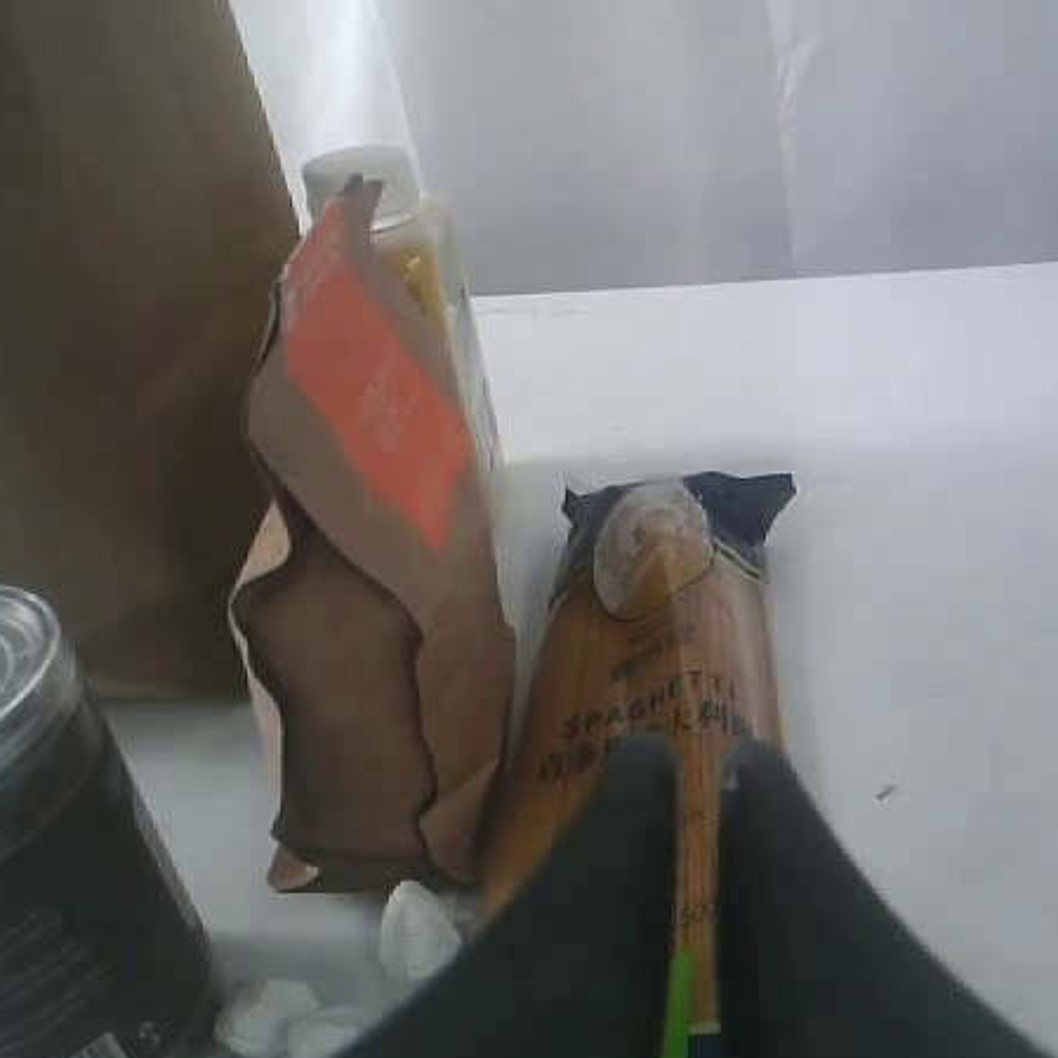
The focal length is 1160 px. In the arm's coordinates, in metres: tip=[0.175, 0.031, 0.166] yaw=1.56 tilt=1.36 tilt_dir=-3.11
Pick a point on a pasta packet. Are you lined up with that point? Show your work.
Pasta packet: pixel (644, 686)
Spot straight below the gripper: below the picture
Gap right in the picture ≈ -0.039 m
Gap up in the picture ≈ 0.187 m
Picture right, in the arm's axes = (cos(yaw), sin(yaw)) = (cos(1.56), sin(1.56)) = (0.011, 1.000)
Picture up, in the arm's axes = (-sin(yaw), cos(yaw)) = (-1.000, 0.011)
Move = gap right × picture right + gap up × picture up = -0.039 × (0.011, 1.000) + 0.187 × (-1.000, 0.011) = (-0.187, -0.037) m
Goal = tip + move = (0.175, 0.031) + (-0.187, -0.037) = (-0.012, -0.006) m
Length of the move = √((-0.187)² + (-0.037)²) = 0.191 m
Lined up (within 0.02 m)? 0.191 ≥ 0.02, so no
